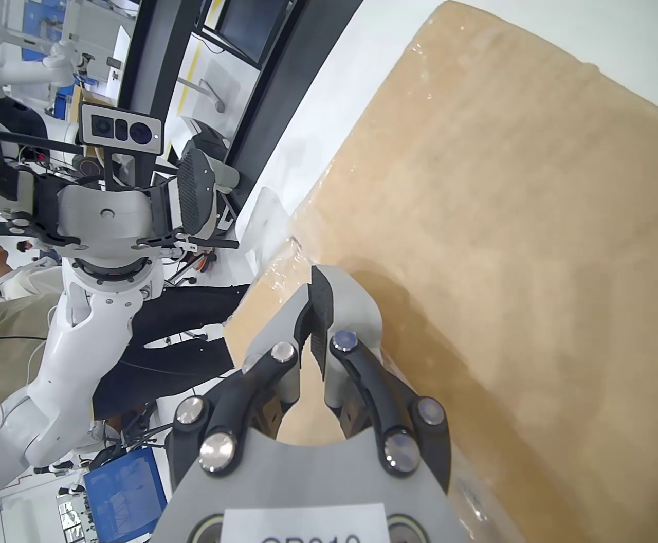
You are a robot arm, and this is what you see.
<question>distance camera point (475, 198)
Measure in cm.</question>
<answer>It's about 8.7 cm away.</answer>
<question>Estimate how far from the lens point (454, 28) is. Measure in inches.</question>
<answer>About 3.4 in.</answer>
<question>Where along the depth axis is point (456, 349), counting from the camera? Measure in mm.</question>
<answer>Close to 93 mm.</answer>
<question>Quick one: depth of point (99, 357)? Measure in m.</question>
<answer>It's 0.310 m away.</answer>
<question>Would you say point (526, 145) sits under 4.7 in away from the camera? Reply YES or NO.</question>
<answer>YES</answer>
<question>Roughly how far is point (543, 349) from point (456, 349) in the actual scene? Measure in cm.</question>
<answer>Roughly 2.7 cm in a straight line.</answer>
